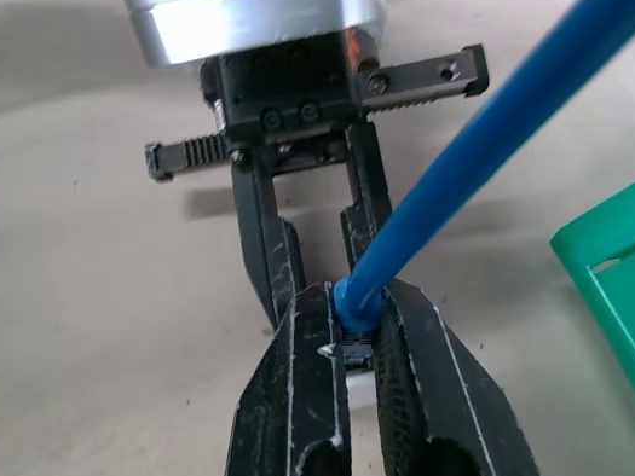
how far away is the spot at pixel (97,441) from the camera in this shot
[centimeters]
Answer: Roughly 13.3 cm.
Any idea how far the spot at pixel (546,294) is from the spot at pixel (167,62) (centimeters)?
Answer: Roughly 13.2 cm.
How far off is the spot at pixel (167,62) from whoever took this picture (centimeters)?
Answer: Roughly 10.4 cm.
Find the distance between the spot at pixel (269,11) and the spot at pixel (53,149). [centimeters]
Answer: Roughly 13.1 cm.
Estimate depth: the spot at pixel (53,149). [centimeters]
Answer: Roughly 18.7 cm.
